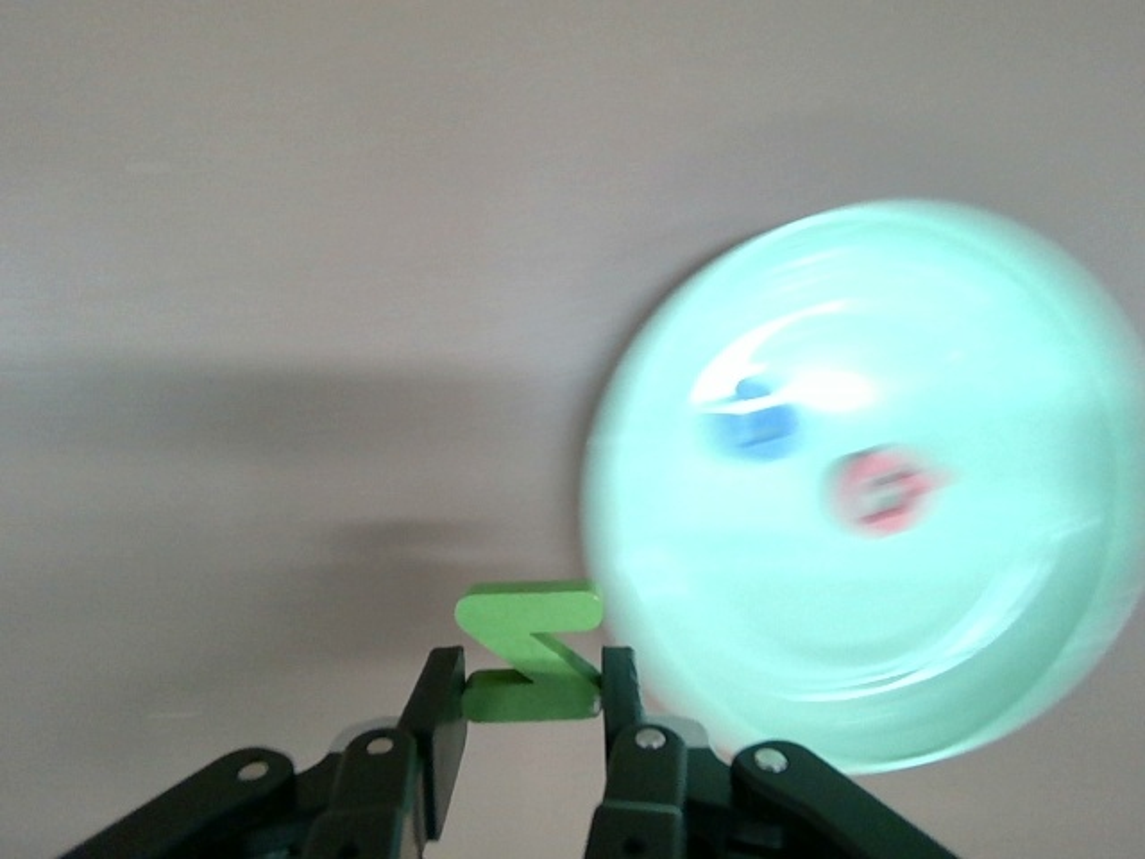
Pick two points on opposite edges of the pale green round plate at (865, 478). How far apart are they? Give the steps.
True span ≈ 19.8 cm
Opposite edges: (864, 204), (864, 770)
Apparent span = 770 − 204 = 566 px
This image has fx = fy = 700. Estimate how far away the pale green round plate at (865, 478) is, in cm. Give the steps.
Depth = focal length × true span / apparent span = 700 × 19.8 / 566 = 24.5 cm
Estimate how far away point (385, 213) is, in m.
0.24
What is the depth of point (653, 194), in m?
0.25
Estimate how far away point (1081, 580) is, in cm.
25.2
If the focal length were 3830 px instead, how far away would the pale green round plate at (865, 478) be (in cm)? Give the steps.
Depth = focal length × true span / apparent span = 3830 × 19.8 / 566 = 134.0 cm
